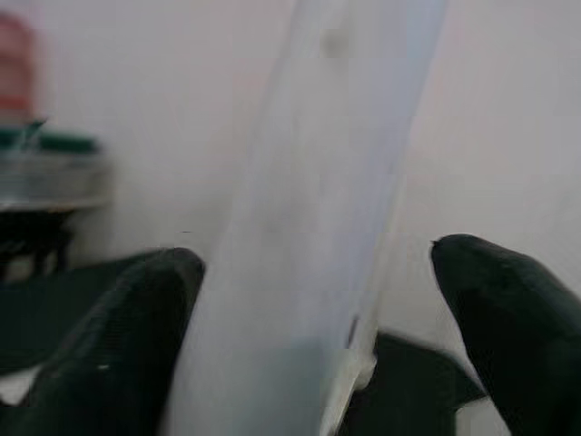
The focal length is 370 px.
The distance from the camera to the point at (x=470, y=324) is 0.080 meters.
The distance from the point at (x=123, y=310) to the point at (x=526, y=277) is 0.075 meters.
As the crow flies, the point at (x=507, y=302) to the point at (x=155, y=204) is 0.848 meters.
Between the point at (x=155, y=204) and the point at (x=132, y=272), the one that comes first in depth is the point at (x=132, y=272).
